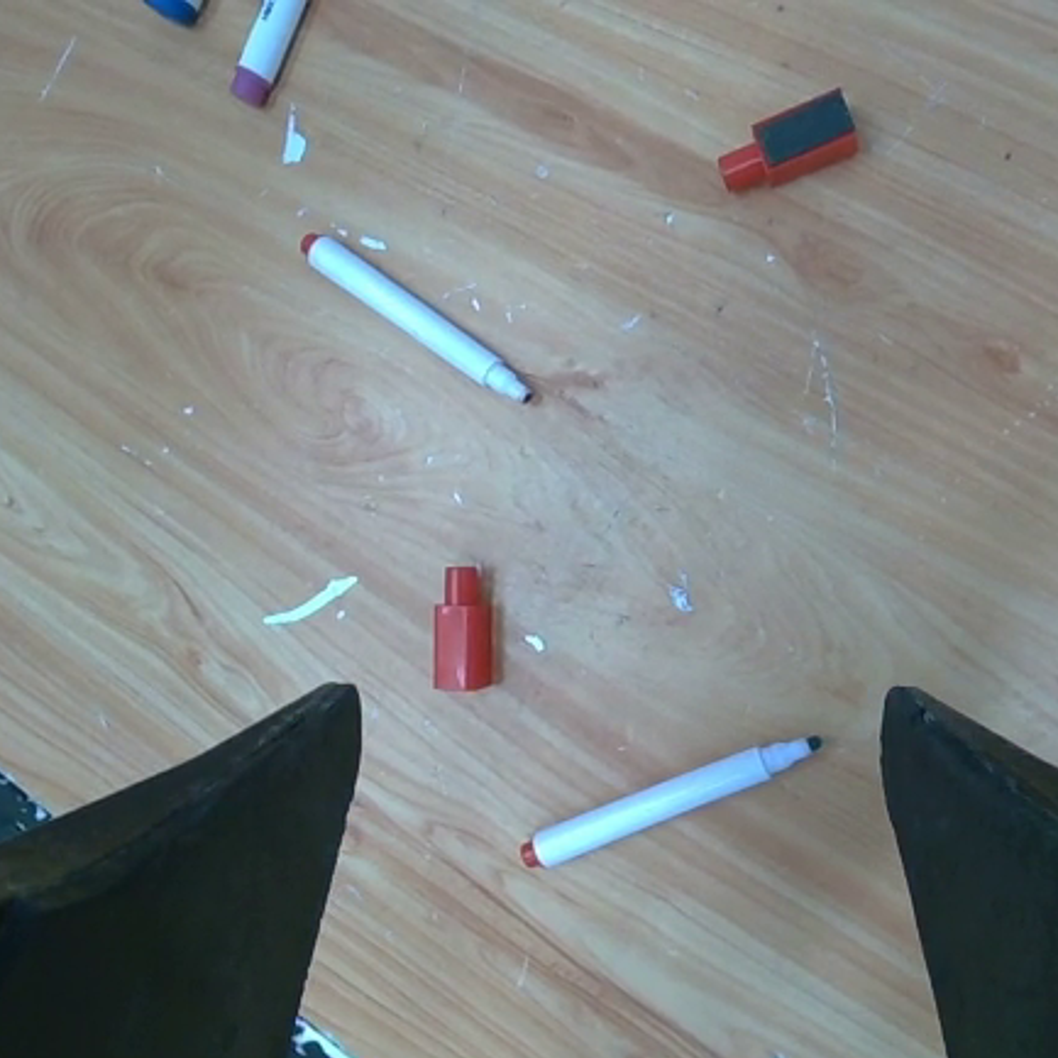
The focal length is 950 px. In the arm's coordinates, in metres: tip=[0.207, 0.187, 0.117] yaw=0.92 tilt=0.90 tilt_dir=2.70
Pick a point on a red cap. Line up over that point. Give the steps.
Red cap: pixel (463, 621)
Going straight down, the gripper lands at: (701, 659)
Gap right in the image ≈ -0.064 m
Gap up in the image ≈ 0.009 m
Image right, in the arm's axes = (cos(yaw), sin(yaw)) = (cos(0.92), sin(0.92)) = (0.606, 0.796)
Image up, in the arm's axes = (-sin(yaw), cos(yaw)) = (-0.796, 0.606)
Move = gap right * image right + gap up * image up = -0.064 * (0.606, 0.796) + 0.009 * (-0.796, 0.606) = (-0.046, -0.045) m
Target = tip + move = (0.207, 0.187) + (-0.046, -0.045) = (0.161, 0.142) m
Length of the move = sqrt((-0.046)^2 + (-0.045)^2) = 0.064 m
Lined up to begin with (within 0.02 m)? 0.064 >= 0.02, so no
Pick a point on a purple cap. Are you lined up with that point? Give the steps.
Purple cap: pixel (250, 86)
Going straight down, the gripper lands at: (701, 659)
Gap right in the image ≈ -0.132 m
Gap up in the image ≈ 0.166 m
Image right, in the arm's axes = (cos(yaw), sin(yaw)) = (cos(0.92), sin(0.92)) = (0.606, 0.796)
Image up, in the arm's axes = (-sin(yaw), cos(yaw)) = (-0.796, 0.606)
Move = gap right * image right + gap up * image up = -0.132 * (0.606, 0.796) + 0.166 * (-0.796, 0.606) = (-0.212, -0.004) m
Target = tip + move = (0.207, 0.187) + (-0.212, -0.004) = (-0.005, 0.183) m
Length of the move = sqrt((-0.212)^2 + (-0.004)^2) = 0.212 m
Lined up (within 0.02 m)? 0.212 >= 0.02, so no
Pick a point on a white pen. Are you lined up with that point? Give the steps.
White pen: pixel (748, 768)
Going straight down, the gripper lands at: (701, 659)
Gap right in the image ≈ 0.013 m
Gap up in the image ≈ -0.028 m
Image right, in the arm's axes = (cos(yaw), sin(yaw)) = (cos(0.92), sin(0.92)) = (0.606, 0.796)
Image up, in the arm's axes = (-sin(yaw), cos(yaw)) = (-0.796, 0.606)
Move = gap right * image right + gap up * image up = 0.013 * (0.606, 0.796) + (-0.028) * (-0.796, 0.606) = (0.030, -0.007) m
Target = tip + move = (0.207, 0.187) + (0.030, -0.007) = (0.237, 0.180) m
Length of the move = sqrt(0.030^2 + (-0.007)^2) = 0.031 m
Lined up (within 0.02 m)? 0.031 >= 0.02, so no
